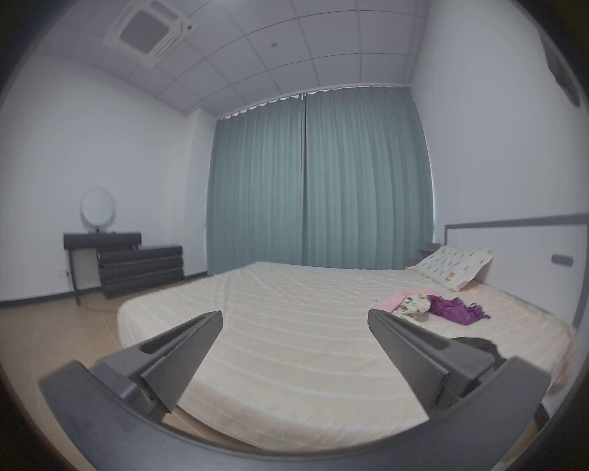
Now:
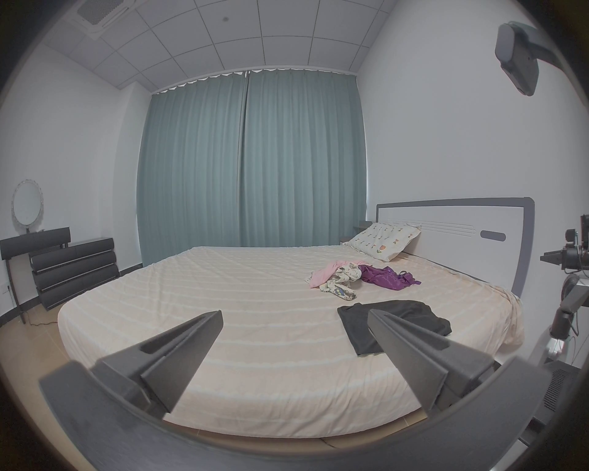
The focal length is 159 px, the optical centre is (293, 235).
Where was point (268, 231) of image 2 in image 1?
[330, 249]
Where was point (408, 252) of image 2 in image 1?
[479, 281]
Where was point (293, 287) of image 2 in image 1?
[356, 314]
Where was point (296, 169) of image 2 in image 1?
[359, 188]
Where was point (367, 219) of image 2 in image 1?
[435, 241]
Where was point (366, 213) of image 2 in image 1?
[433, 235]
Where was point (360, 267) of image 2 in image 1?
[429, 297]
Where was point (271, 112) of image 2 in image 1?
[330, 132]
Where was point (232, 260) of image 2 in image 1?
[294, 278]
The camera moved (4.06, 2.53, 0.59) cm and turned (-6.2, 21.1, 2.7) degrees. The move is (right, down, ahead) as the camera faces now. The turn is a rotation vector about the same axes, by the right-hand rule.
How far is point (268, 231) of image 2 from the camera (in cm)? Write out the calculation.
Match in image 1: (330, 249)
Lens distortion: small
Without the rotation = (330, 249) rotated by (6.2, -21.1, -2.7) degrees = (271, 231)
Shift in x = 271 - 268 = 3 px, too small to triangulate
Estimated depth ≈ 193.5 cm
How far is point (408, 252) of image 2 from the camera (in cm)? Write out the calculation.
Match in image 1: (479, 281)
Lens distortion: too large to triangulate
Estimated depth ≈ 114.0 cm
